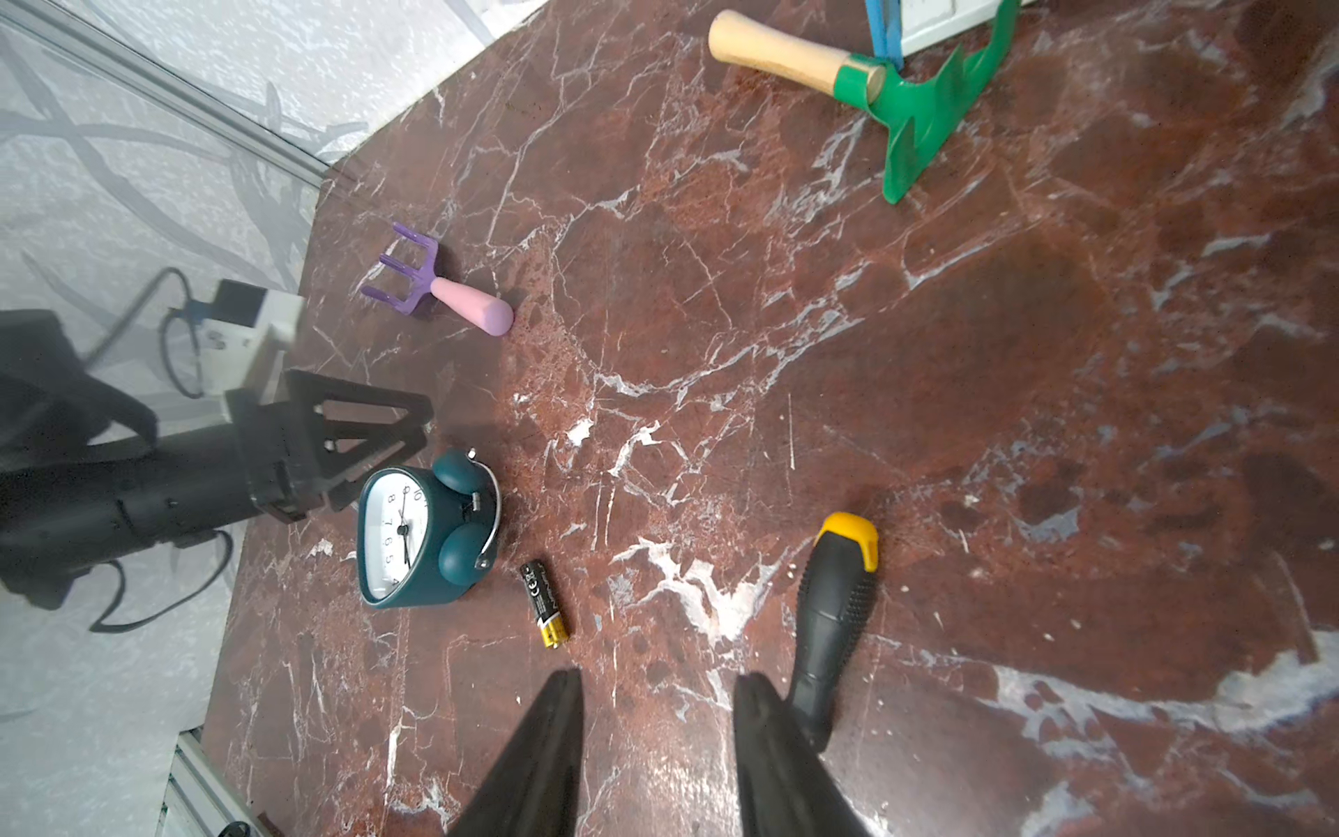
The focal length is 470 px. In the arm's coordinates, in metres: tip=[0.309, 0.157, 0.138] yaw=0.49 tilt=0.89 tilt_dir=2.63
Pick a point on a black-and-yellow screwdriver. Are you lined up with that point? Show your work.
Black-and-yellow screwdriver: at (834, 602)
Spot straight below the gripper: (815, 624)
Offset right in the image ≈ 0.009 m
Offset up in the image ≈ 0.008 m
Image right, in the arm's axes = (cos(yaw), sin(yaw)) = (cos(0.49), sin(0.49)) = (0.882, 0.471)
Image up, in the arm's axes = (-sin(yaw), cos(yaw)) = (-0.471, 0.882)
Move = offset right × image right + offset up × image up = 0.009 × (0.882, 0.471) + 0.008 × (-0.471, 0.882) = (0.004, 0.011) m
New position = tip + move = (0.309, 0.157) + (0.004, 0.011) = (0.313, 0.168) m
Distance to move = √(0.004² + 0.011²) = 0.012 m
Lined up (within 0.02 m)? 0.012 < 0.02, so yes
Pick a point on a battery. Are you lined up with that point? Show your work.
Battery: at (532, 570)
Spot straight below the gripper: (815, 624)
Offset right in the image ≈ -0.171 m
Offset up in the image ≈ 0.014 m
Image right, in the arm's axes = (cos(yaw), sin(yaw)) = (cos(0.49), sin(0.49)) = (0.882, 0.471)
Image up, in the arm's axes = (-sin(yaw), cos(yaw)) = (-0.471, 0.882)
Move = offset right × image right + offset up × image up = -0.171 × (0.882, 0.471) + 0.014 × (-0.471, 0.882) = (-0.157, -0.068) m
New position = tip + move = (0.309, 0.157) + (-0.157, -0.068) = (0.152, 0.089) m
Distance to move = √((-0.157)² + (-0.068)²) = 0.171 m
Lined up (within 0.02 m)? 0.171 ≥ 0.02, so no
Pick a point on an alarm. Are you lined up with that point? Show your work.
Alarm: at (429, 515)
Spot straight below the gripper: (815, 624)
Offset right in the image ≈ -0.222 m
Offset up in the image ≈ 0.045 m
Image right, in the arm's axes = (cos(yaw), sin(yaw)) = (cos(0.49), sin(0.49)) = (0.882, 0.471)
Image up, in the arm's axes = (-sin(yaw), cos(yaw)) = (-0.471, 0.882)
Move = offset right × image right + offset up × image up = -0.222 × (0.882, 0.471) + 0.045 × (-0.471, 0.882) = (-0.217, -0.065) m
New position = tip + move = (0.309, 0.157) + (-0.217, -0.065) = (0.092, 0.092) m
Distance to move = √((-0.217)² + (-0.065)²) = 0.227 m
Lined up (within 0.02 m)? 0.227 ≥ 0.02, so no
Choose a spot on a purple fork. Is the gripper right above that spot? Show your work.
Purple fork: at (420, 277)
Spot straight below the gripper: (815, 624)
Offset right in the image ≈ -0.338 m
Offset up in the image ≈ 0.253 m
Image right, in the arm's axes = (cos(yaw), sin(yaw)) = (cos(0.49), sin(0.49)) = (0.882, 0.471)
Image up, in the arm's axes = (-sin(yaw), cos(yaw)) = (-0.471, 0.882)
Move = offset right × image right + offset up × image up = -0.338 × (0.882, 0.471) + 0.253 × (-0.471, 0.882) = (-0.417, 0.064) m
New position = tip + move = (0.309, 0.157) + (-0.417, 0.064) = (-0.108, 0.221) m
Distance to move = √((-0.417)² + 0.064²) = 0.422 m
Lined up (within 0.02 m)? 0.422 ≥ 0.02, so no
